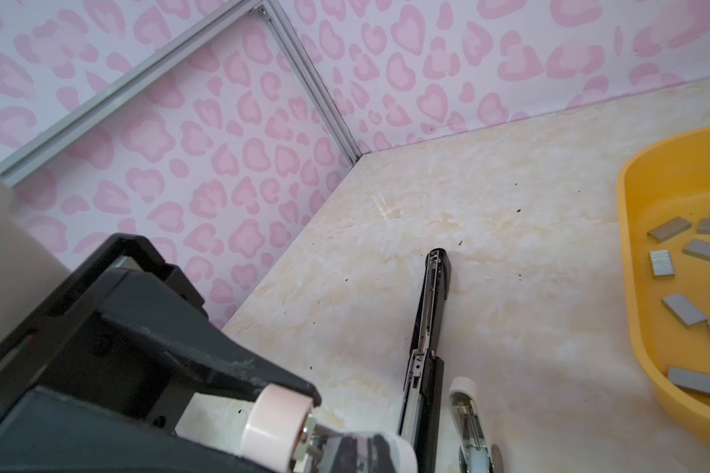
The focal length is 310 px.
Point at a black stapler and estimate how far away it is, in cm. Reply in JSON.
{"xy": [428, 372], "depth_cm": 30.8}
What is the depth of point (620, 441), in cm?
21.7
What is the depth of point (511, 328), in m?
0.31
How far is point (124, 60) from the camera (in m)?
0.56
